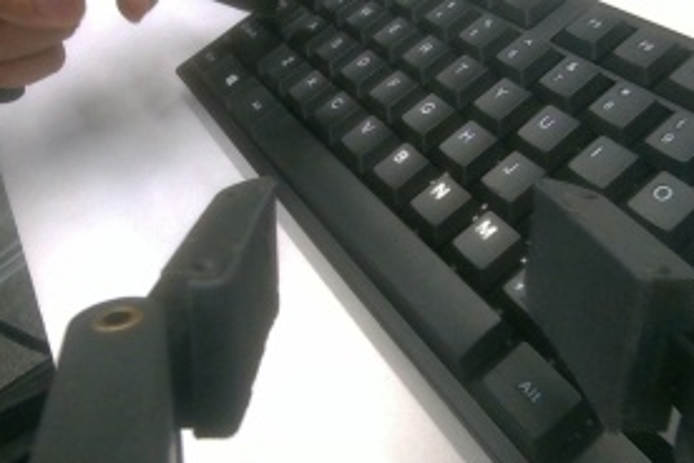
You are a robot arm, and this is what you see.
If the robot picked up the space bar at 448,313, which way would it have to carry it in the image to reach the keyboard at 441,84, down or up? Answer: up
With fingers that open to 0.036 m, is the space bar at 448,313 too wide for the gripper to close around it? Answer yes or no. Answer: No.
